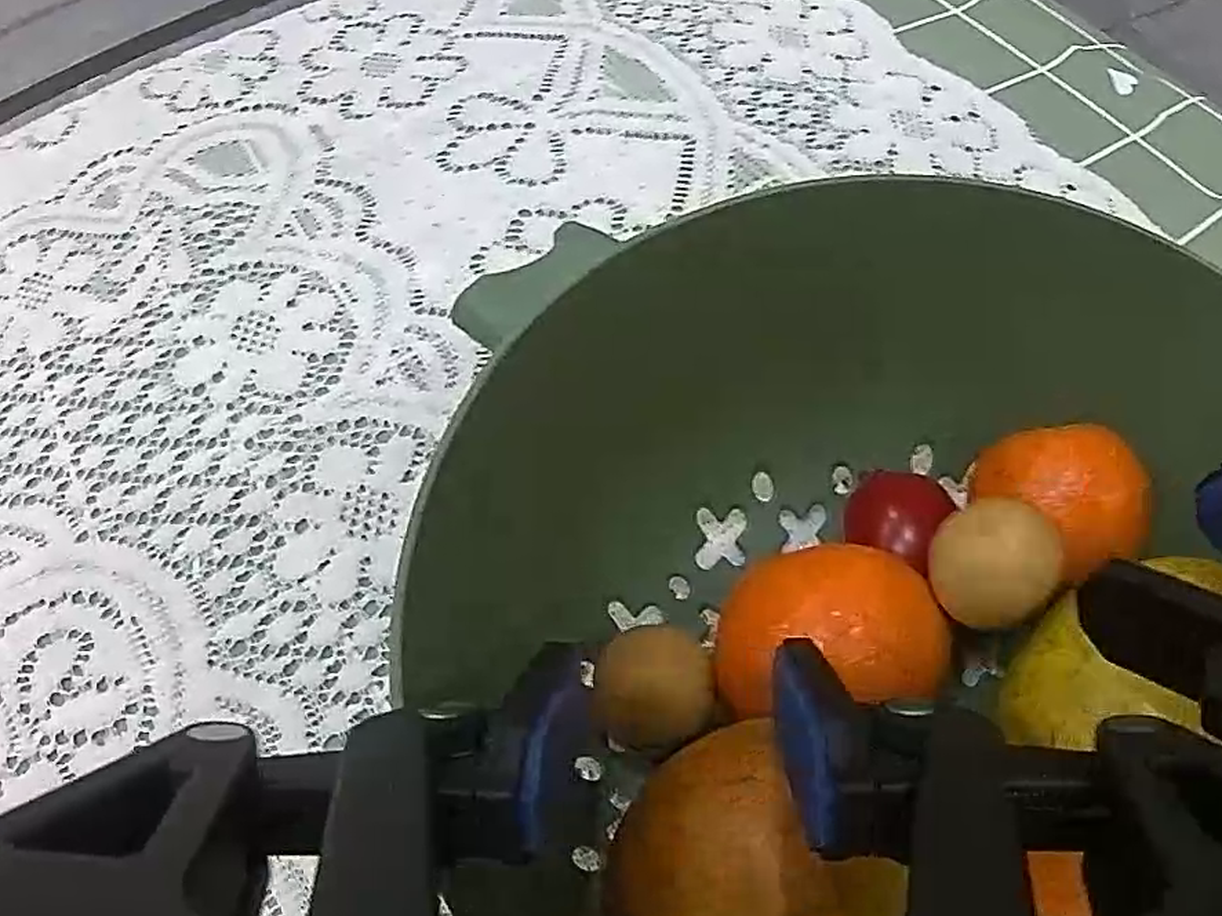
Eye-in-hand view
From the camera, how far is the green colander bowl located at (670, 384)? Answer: It's about 21.5 centimeters away.
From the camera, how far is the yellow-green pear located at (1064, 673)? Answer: It's about 17.9 centimeters away.
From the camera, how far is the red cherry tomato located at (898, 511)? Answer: It's about 22.5 centimeters away.
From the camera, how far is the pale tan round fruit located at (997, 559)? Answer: It's about 19.0 centimeters away.
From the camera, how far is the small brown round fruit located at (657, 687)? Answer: It's about 19.6 centimeters away.
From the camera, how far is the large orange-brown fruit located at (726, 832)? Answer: It's about 15.3 centimeters away.
